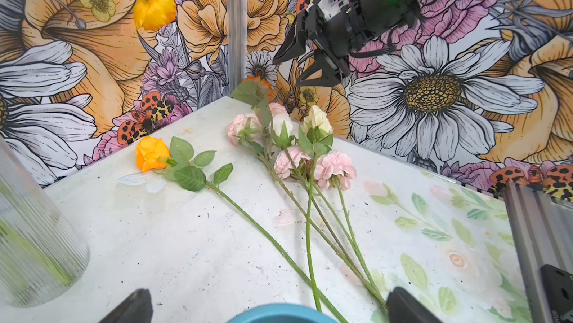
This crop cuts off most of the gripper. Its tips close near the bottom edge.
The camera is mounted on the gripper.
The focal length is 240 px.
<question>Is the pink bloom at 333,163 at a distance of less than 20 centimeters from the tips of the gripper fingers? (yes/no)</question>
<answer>No.</answer>
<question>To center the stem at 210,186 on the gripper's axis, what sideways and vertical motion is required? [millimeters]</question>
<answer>Left: 107 millimeters, down: 135 millimeters.</answer>
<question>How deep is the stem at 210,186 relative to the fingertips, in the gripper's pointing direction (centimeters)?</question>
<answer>30.6 centimeters.</answer>
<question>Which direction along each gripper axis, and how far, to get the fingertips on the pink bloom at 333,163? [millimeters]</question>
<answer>Right: 111 millimeters, down: 104 millimeters, forward: 329 millimeters.</answer>
